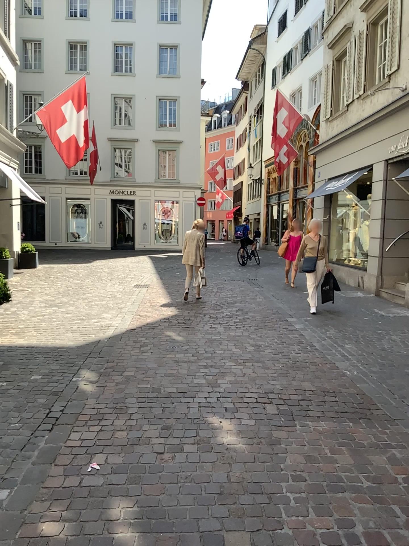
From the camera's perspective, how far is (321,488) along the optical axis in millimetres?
2666

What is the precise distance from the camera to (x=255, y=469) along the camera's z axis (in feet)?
9.36

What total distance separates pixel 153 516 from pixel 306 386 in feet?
7.56

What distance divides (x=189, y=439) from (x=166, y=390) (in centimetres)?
95

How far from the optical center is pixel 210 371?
15.3ft

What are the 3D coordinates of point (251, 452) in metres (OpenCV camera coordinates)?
(0.31, 1.22, 3.06)

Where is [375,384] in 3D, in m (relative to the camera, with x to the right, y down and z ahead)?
(1.65, 1.10, 4.43)

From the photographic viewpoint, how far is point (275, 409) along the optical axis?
148 inches

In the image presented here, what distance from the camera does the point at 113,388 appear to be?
4.18 m

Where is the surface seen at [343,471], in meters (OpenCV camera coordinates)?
(0.86, 1.25, 2.86)

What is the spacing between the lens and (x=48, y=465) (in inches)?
114

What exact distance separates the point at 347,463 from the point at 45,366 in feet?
10.4

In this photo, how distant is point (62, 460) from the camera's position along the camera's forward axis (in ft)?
9.69

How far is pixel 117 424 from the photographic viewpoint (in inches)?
136

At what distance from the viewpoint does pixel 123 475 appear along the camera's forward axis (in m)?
2.76
